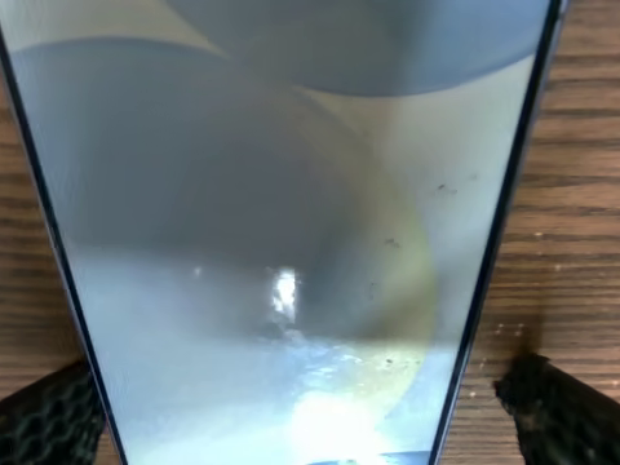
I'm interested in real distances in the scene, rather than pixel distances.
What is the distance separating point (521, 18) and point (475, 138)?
0.69 inches

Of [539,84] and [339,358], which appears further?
[339,358]

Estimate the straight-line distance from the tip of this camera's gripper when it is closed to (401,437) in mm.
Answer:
31

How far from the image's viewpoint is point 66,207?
0.232 feet

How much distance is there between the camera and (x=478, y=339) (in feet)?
0.300

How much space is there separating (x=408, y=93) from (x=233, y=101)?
0.086ft

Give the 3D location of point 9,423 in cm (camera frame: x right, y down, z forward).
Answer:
(-4.8, 3.1, 6.5)

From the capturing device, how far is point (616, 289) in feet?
0.282

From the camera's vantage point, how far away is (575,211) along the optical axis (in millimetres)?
77

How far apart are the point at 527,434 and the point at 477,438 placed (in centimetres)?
2.0

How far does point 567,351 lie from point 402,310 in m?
0.042

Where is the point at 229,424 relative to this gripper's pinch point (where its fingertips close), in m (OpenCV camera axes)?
(-0.014, 0.010, 0.000)

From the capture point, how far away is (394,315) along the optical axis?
0.083m

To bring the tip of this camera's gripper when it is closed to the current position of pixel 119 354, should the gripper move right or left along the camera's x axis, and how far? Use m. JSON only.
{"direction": "left", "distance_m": 0.035}

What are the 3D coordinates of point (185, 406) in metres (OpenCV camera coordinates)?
(-0.028, 0.039, 0.092)

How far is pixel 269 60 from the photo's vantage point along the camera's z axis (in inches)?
2.36

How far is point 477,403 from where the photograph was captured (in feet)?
0.334

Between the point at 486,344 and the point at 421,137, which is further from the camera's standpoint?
the point at 486,344

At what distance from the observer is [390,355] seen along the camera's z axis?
8.8 centimetres

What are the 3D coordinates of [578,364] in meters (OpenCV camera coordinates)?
(0.060, 0.030, 0.096)

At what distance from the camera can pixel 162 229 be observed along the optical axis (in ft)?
0.238

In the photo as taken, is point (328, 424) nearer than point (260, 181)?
No

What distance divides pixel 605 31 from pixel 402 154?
0.034 meters

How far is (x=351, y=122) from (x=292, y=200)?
1.6 cm

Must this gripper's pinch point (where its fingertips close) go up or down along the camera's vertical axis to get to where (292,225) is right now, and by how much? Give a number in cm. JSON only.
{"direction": "up", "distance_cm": 3.5}
